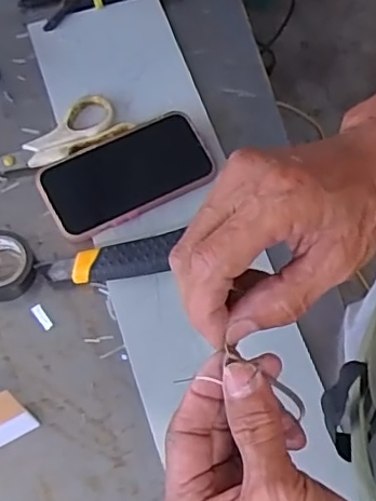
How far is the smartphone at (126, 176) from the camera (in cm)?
56.8
